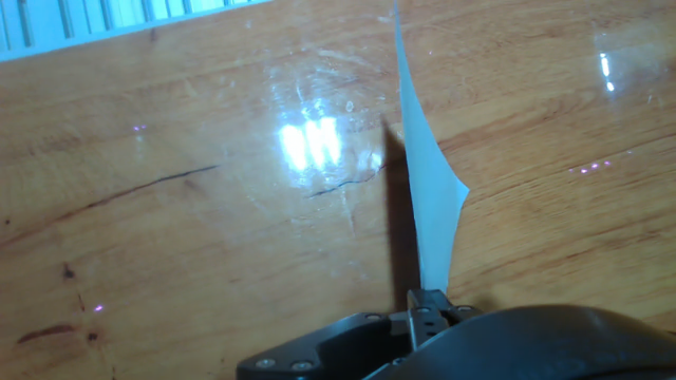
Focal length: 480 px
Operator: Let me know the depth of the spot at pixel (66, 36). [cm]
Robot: 52.9 centimetres.
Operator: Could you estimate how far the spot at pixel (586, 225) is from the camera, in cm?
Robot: 53.3 centimetres.
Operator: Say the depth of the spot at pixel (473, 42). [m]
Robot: 0.539 metres.
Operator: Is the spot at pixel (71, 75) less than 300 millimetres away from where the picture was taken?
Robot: Nope.
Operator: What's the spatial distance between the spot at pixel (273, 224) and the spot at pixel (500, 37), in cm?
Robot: 33.0 centimetres.
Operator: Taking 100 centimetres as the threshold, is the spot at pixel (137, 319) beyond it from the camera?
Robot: Nope.
